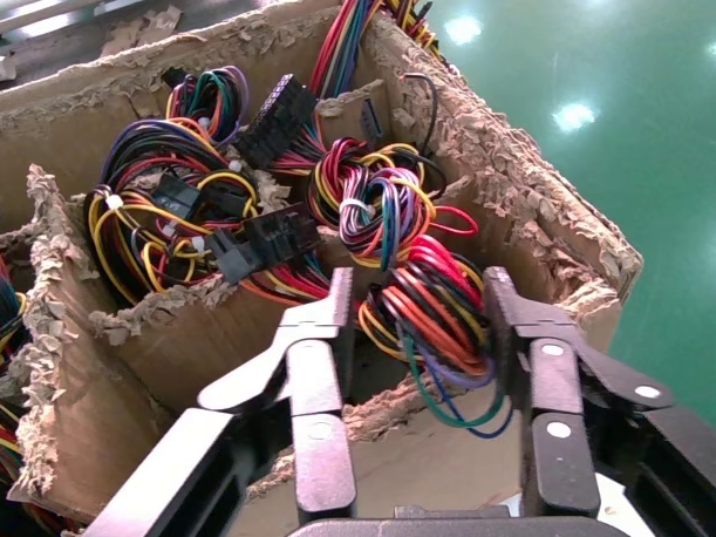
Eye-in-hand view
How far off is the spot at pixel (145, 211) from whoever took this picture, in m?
roughly 0.237 metres
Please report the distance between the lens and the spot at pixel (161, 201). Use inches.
roughly 9.6 inches
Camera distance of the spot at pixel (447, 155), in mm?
roughly 245 millimetres
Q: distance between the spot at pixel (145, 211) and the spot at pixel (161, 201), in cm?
roughly 1.1 centimetres
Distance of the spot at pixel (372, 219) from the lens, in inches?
roughly 8.1 inches
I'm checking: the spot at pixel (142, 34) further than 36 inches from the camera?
yes
